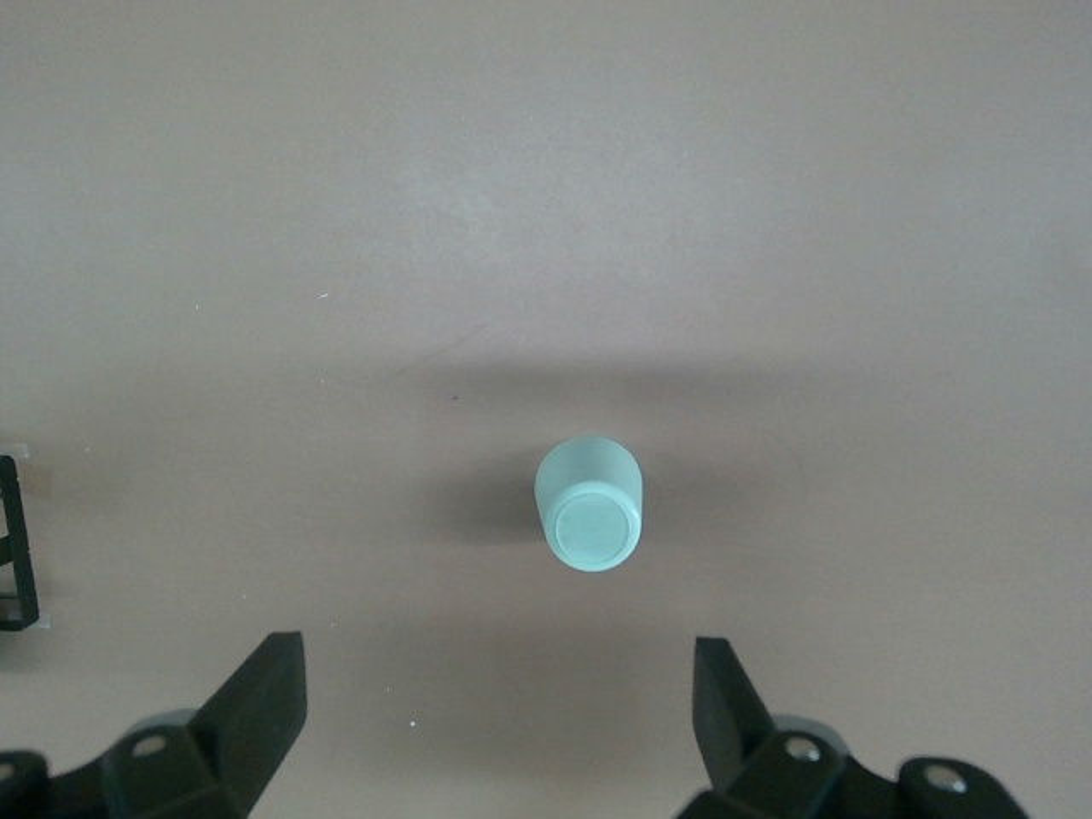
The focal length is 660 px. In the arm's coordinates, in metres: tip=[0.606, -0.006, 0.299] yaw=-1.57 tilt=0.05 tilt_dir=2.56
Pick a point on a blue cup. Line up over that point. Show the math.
Blue cup: at (589, 485)
Going straight down, the gripper lands at: (542, 430)
Gap right in the picture ≈ 0.030 m
Gap up in the picture ≈ -0.018 m
Picture right, in the arm's axes = (cos(yaw), sin(yaw)) = (cos(-1.57), sin(-1.57)) = (0.001, -1.000)
Picture up, in the arm's axes = (-sin(yaw), cos(yaw)) = (1.000, 0.001)
Move = gap right · picture right + gap up · picture up = 0.030 · (0.001, -1.000) + (-0.018) · (1.000, 0.001) = (-0.018, -0.030) m
Goal = tip + move = (0.606, -0.006) + (-0.018, -0.030) = (0.588, -0.036) m
Distance to move = √((-0.018)² + (-0.030)²) = 0.035 m
Lined up already (within 0.02 m)? 0.035 ≥ 0.02, so no
